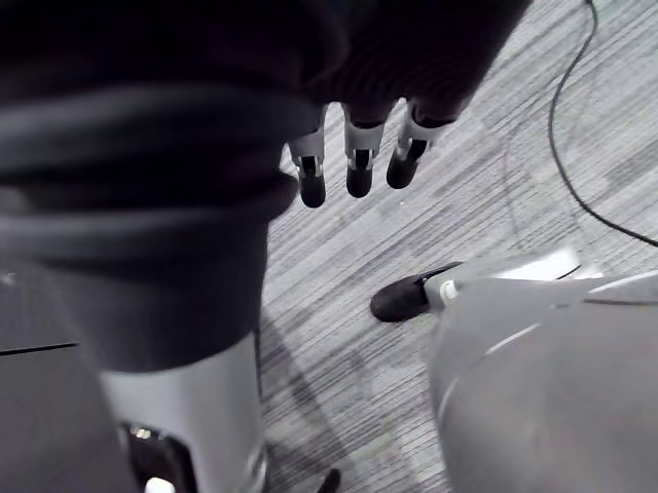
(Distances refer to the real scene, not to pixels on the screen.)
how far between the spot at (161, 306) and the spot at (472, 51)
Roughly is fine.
approximately 8 cm
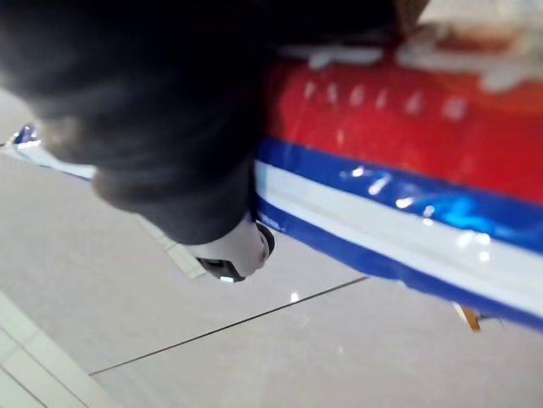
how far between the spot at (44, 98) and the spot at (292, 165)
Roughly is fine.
approximately 5 cm
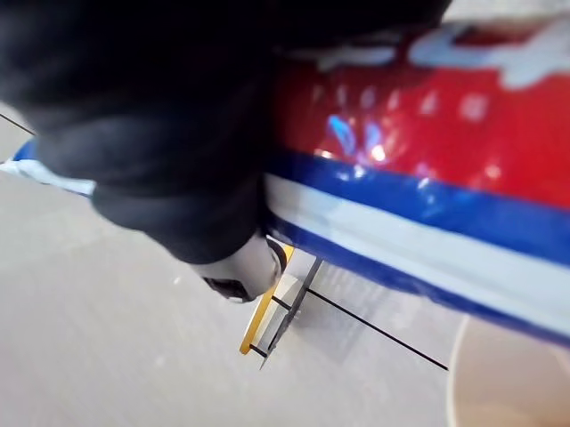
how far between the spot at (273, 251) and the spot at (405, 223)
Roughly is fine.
approximately 5 cm
